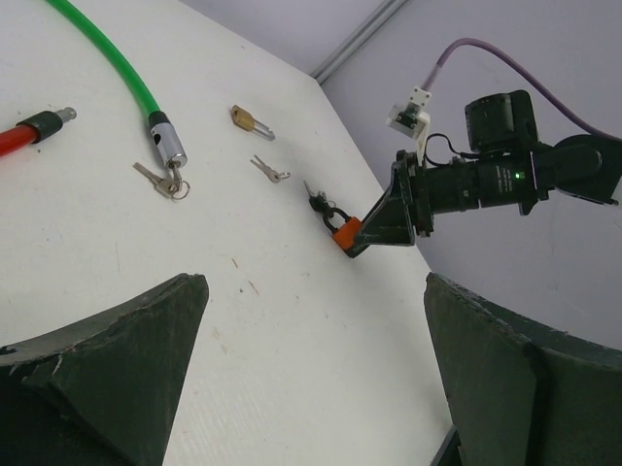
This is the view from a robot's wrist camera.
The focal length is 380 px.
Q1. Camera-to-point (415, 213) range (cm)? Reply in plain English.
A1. Its depth is about 44.3 cm.

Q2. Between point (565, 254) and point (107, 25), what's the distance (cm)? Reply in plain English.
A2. Approximately 75.4 cm.

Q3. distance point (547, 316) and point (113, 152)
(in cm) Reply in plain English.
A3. It's about 72.2 cm.

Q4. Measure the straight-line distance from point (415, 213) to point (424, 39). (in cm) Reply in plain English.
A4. About 52.7 cm.

